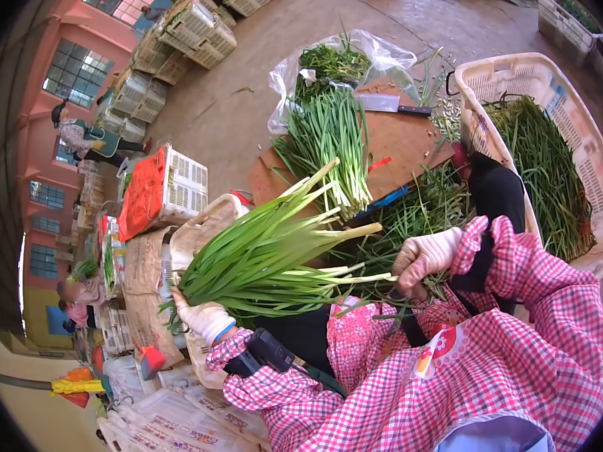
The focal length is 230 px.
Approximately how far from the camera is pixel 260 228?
0.252 metres

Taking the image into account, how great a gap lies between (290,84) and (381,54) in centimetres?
42.4

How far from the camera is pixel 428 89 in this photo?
32.00 inches

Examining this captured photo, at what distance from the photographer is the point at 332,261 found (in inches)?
35.24

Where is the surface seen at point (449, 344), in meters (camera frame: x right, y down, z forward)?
(0.201, 0.165, 0.240)

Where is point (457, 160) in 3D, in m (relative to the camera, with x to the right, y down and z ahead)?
(0.570, -0.237, 0.687)

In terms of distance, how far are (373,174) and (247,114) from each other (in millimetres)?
1103

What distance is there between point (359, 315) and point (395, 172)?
368 millimetres

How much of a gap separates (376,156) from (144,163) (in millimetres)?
1436

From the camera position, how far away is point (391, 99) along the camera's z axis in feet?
1.920

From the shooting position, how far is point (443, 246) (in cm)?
28.1

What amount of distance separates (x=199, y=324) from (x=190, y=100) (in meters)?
2.384

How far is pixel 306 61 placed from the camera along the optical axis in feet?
2.801

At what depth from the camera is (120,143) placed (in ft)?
7.223

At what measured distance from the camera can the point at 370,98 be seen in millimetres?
635

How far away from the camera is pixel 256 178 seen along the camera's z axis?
2.610ft

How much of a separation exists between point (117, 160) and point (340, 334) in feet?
9.218

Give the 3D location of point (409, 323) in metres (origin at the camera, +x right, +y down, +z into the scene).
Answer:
(0.218, 0.199, 0.406)
